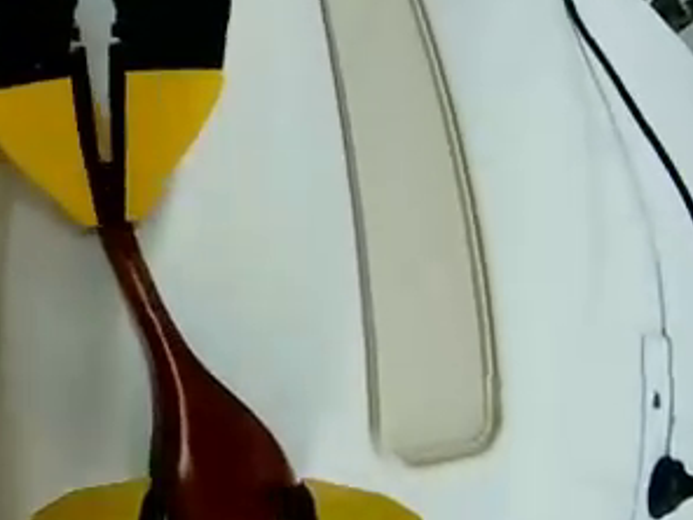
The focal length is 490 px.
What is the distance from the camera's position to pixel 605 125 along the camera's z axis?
29.0 cm

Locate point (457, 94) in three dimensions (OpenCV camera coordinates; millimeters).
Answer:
(53, -73, 213)

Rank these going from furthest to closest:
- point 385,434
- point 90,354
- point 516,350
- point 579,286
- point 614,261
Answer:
point 614,261 → point 579,286 → point 516,350 → point 385,434 → point 90,354

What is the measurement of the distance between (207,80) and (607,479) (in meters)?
0.25

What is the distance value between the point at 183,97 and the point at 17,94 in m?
0.03

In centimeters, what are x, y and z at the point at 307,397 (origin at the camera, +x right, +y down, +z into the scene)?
(-1.0, 4.0, 14.2)

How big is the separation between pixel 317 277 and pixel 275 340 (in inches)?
0.97

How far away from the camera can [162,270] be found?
0.13 metres

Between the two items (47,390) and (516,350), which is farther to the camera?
(516,350)

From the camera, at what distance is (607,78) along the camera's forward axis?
0.32 meters

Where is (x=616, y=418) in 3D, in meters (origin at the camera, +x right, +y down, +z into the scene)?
(0.145, 0.078, 0.221)

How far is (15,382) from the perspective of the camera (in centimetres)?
10.2

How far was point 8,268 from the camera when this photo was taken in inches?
4.26

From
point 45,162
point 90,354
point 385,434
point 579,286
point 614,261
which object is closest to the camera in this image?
point 45,162

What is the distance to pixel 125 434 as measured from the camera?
114 millimetres

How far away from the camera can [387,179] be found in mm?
178

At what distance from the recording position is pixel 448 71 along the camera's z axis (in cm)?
21.4

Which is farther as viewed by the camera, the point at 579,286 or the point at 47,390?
the point at 579,286

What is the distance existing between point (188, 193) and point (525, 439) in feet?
0.52

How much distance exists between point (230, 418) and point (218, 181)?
0.07 meters

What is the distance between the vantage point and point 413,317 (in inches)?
6.62

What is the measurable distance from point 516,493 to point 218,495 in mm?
124

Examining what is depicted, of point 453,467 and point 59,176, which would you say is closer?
point 59,176
